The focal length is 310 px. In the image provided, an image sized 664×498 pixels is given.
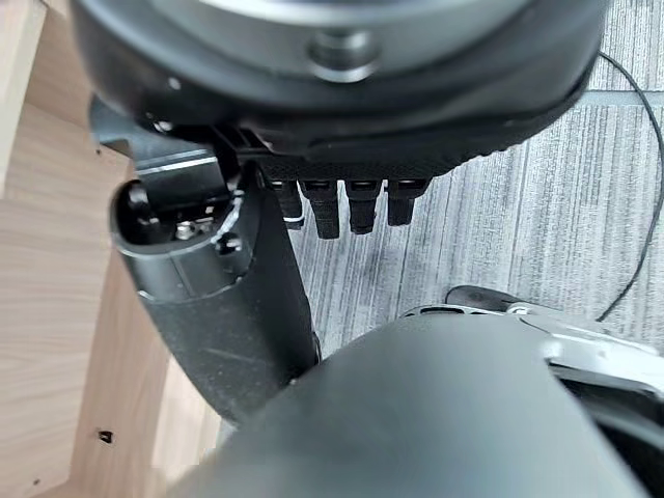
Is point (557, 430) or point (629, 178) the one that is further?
point (629, 178)

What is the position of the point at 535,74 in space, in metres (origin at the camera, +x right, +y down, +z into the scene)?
(0.030, -0.027, 0.046)

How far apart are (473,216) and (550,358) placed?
488mm

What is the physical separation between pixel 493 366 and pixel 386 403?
0.04m

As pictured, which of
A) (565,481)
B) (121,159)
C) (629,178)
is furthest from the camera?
(121,159)

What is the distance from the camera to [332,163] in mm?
71

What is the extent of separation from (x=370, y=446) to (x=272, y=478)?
0.02 metres

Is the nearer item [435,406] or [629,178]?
[435,406]

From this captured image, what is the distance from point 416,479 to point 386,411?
1.5 cm

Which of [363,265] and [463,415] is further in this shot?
[363,265]

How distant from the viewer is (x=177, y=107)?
48 mm

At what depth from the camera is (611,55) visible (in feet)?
1.68

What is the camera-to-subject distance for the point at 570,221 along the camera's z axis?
50.5cm

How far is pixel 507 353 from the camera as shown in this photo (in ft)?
0.32

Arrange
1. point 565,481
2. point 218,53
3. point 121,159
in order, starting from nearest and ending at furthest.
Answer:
point 218,53
point 565,481
point 121,159

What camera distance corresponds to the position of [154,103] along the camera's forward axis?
48 millimetres

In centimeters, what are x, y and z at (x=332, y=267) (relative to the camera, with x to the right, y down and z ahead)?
(0.5, 1.5, 62.4)

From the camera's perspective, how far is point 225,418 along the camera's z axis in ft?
0.27

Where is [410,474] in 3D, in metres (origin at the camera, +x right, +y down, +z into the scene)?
(0.016, 0.044, 0.064)

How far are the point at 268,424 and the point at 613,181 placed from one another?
2.109ft

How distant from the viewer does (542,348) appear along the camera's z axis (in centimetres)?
10.8

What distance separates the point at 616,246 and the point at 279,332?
2.003 feet

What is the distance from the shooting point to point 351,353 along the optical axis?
91 mm
